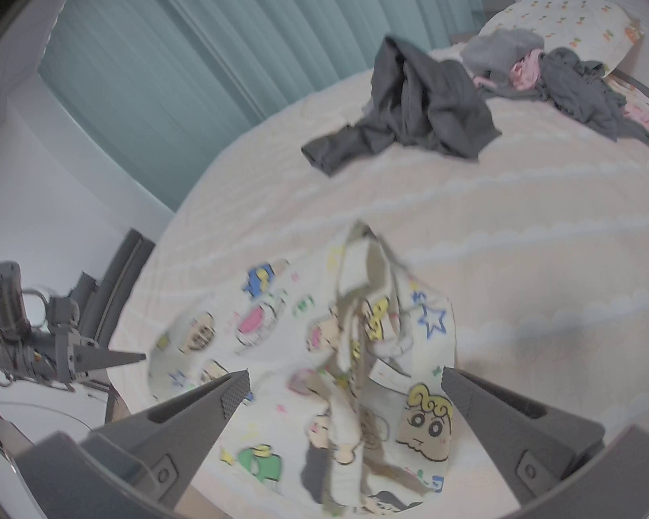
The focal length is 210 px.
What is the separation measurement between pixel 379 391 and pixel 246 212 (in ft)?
1.30

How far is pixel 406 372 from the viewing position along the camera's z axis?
5.07 inches

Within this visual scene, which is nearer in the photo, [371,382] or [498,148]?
[371,382]

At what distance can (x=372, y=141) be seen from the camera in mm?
295

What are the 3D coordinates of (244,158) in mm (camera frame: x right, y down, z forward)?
(-312, -387, 736)

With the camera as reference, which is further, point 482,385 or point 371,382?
point 371,382

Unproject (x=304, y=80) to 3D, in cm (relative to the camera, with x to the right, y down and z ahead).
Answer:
(-14.9, -114.4, 108.6)

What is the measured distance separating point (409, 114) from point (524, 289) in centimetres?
23.5

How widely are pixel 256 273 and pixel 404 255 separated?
0.16m

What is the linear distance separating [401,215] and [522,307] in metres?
0.14

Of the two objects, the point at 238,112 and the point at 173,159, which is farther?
the point at 173,159

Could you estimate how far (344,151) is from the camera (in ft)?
1.00

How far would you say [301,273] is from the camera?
0.18 metres

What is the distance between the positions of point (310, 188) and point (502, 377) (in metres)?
0.33

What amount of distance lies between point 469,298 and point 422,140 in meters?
0.22

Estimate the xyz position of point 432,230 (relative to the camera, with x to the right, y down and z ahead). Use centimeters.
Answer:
(10.1, -2.8, 18.0)

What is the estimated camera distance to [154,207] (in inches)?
76.27

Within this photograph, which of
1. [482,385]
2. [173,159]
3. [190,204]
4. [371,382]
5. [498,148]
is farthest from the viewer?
[173,159]

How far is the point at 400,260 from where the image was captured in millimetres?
181

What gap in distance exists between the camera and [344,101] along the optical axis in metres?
0.55

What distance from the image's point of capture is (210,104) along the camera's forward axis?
4.035 feet

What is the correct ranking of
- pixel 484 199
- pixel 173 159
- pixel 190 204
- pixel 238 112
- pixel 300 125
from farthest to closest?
pixel 173 159 > pixel 238 112 > pixel 190 204 > pixel 300 125 > pixel 484 199

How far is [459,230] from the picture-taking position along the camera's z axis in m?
0.17
